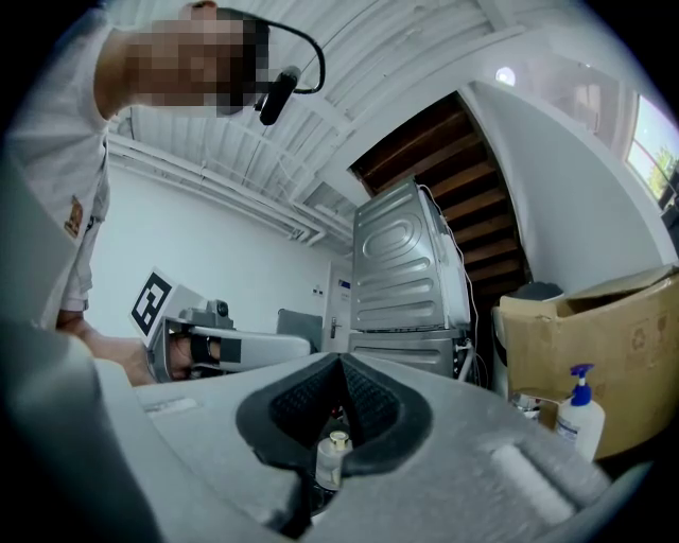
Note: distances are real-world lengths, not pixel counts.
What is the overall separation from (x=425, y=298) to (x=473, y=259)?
154.7 centimetres

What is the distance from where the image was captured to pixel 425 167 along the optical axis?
127.1 cm

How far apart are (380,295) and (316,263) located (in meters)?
2.02

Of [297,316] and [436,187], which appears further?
[297,316]

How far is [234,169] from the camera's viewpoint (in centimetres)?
165.0

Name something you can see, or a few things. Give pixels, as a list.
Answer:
- small capped bottle (335, 451)

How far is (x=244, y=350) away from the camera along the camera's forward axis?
86mm

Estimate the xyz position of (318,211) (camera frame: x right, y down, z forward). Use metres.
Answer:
(-0.294, -0.779, 2.053)

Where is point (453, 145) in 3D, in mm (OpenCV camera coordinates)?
(1027, -1135, 1062)

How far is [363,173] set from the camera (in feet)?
5.24

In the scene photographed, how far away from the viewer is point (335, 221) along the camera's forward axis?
7.221 feet

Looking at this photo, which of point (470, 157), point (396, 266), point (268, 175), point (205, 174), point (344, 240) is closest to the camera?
point (396, 266)

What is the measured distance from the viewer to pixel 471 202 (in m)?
1.26

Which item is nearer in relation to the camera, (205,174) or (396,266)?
(396,266)

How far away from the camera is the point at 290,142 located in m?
1.42

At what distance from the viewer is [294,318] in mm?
1916

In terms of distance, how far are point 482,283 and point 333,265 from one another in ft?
7.71

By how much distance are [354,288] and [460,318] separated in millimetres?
538
